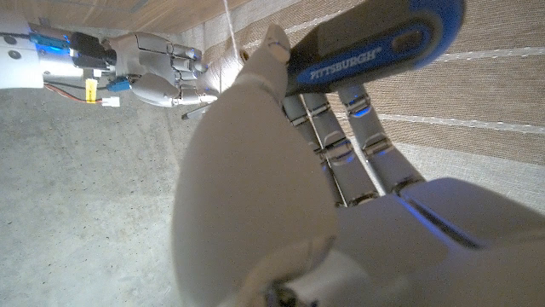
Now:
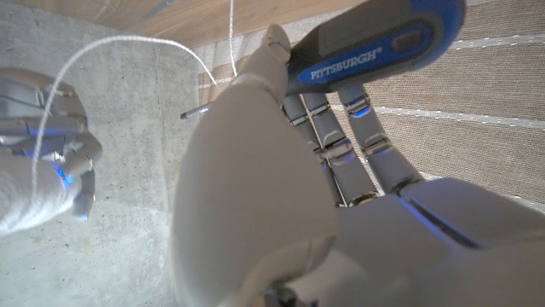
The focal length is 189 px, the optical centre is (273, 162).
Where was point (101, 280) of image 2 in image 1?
[142, 262]
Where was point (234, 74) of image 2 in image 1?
[226, 54]
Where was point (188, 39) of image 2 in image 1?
[176, 25]
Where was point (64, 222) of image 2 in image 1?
[100, 218]
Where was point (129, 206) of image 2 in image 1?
[153, 197]
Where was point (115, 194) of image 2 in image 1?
[138, 188]
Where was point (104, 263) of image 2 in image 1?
[141, 248]
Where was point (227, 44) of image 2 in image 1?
[215, 23]
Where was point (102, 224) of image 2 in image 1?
[133, 216]
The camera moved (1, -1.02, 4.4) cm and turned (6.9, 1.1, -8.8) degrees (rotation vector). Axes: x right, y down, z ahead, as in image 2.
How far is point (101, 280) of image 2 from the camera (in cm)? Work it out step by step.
In image 1: (142, 262)
Lens distortion: small, but non-square pixels can throw off triangulation
Depth by eye: about 76.9 cm
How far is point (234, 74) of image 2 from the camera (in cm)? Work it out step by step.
In image 1: (226, 54)
Lens distortion: small, but non-square pixels can throw off triangulation
Depth by eye: about 69.0 cm
